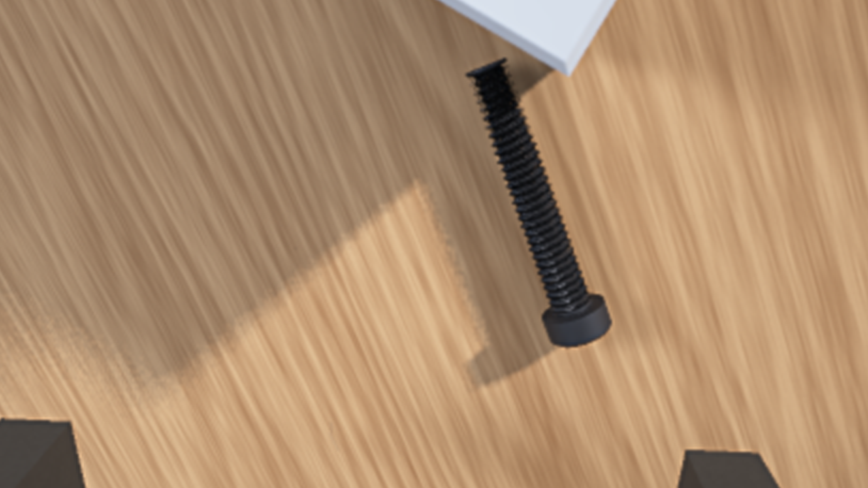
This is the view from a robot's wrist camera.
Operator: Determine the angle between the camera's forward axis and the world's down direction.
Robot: 21 degrees.
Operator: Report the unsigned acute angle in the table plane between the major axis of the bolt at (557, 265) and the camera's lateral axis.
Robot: 68 degrees.
